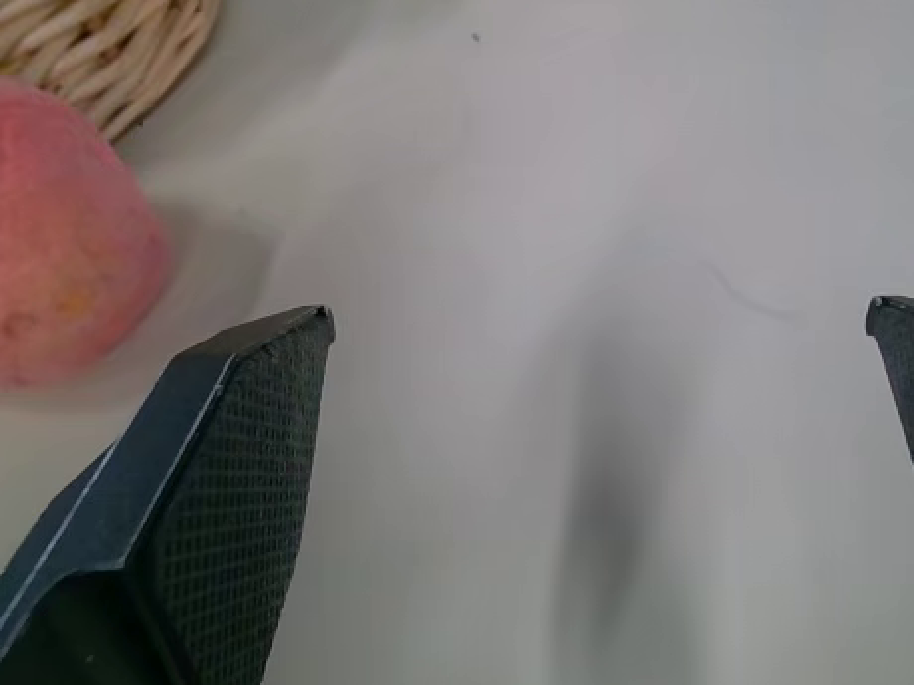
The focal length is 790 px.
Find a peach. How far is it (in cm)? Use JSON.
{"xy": [16, 257], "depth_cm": 15.2}
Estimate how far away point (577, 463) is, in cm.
16.3
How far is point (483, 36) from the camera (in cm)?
26.8
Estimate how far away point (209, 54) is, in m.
0.272
